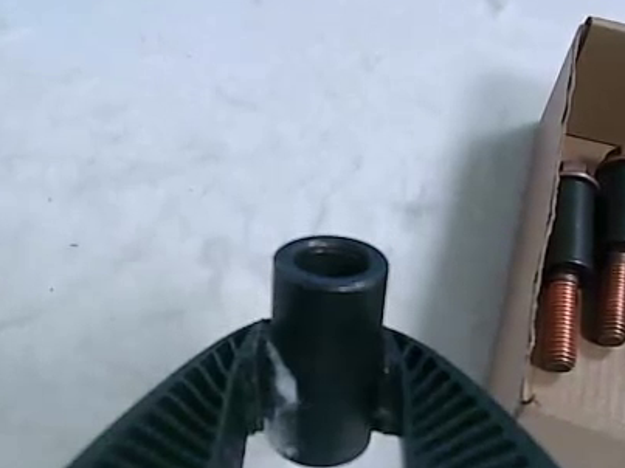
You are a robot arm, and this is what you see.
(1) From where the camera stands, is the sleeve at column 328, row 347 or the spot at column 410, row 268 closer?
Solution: The sleeve at column 328, row 347
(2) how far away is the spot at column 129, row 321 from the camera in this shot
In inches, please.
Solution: 8.5 in
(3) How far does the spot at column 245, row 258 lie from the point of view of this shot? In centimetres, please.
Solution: 23.1 cm
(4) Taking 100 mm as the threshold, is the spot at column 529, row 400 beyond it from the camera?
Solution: Yes
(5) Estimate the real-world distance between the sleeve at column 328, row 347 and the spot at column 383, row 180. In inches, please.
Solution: 5.5 in
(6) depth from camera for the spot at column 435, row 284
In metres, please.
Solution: 0.226 m
